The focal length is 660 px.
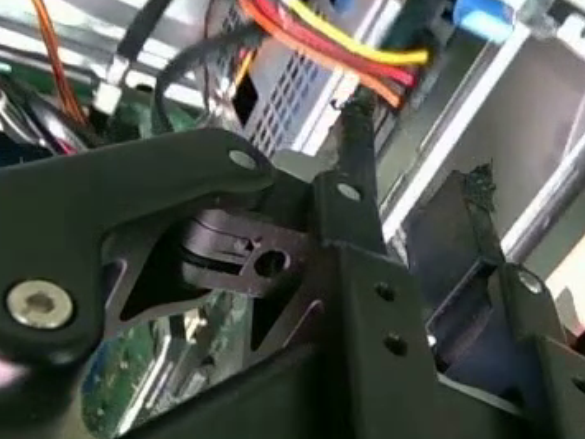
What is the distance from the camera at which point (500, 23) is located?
0.17 m

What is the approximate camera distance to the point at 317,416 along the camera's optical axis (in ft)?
0.25

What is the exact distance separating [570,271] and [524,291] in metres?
0.42

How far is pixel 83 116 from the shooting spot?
27.4 centimetres

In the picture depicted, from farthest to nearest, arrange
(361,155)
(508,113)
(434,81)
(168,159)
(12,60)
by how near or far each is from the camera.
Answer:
(12,60) > (508,113) > (434,81) > (361,155) > (168,159)

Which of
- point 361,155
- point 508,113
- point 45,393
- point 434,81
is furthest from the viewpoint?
point 508,113

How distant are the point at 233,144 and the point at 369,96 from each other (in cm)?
9.3

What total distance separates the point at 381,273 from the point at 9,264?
0.05 m

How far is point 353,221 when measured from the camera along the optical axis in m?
0.11

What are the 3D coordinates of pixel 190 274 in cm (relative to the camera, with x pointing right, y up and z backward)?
(-1.6, -0.9, -10.5)

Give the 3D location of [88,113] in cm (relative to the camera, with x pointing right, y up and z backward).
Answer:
(-8.3, 4.4, -27.5)

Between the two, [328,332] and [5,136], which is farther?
[5,136]

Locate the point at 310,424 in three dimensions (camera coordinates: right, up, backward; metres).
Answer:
(0.002, -0.023, -0.074)

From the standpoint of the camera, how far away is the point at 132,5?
0.31 meters

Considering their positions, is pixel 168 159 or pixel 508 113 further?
pixel 508 113

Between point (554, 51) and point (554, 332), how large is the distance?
0.17 meters

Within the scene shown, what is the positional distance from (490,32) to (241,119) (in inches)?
4.40

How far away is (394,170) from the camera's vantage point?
212 mm

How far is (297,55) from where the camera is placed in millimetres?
231

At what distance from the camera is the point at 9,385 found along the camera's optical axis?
0.07 meters

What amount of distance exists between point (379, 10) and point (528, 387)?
0.413 feet

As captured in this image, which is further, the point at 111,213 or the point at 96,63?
the point at 96,63

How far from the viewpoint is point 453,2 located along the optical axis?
179 millimetres
